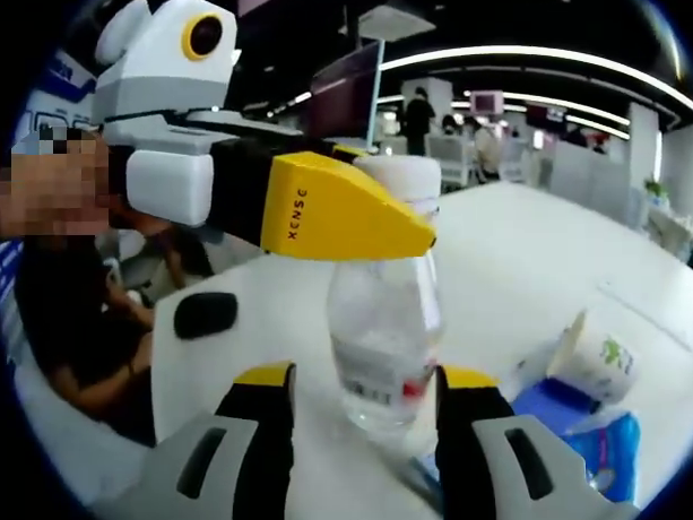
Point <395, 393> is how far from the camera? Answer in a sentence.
The depth is 10.2 cm.
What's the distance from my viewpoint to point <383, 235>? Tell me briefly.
6.1 cm from the camera.
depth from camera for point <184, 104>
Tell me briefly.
Roughly 7.8 cm.
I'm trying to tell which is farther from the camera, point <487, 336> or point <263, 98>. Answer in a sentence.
The more distant is point <263, 98>.
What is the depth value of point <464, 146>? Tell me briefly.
Around 197.8 cm.
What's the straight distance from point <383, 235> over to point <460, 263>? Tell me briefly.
Just about 30.7 cm.
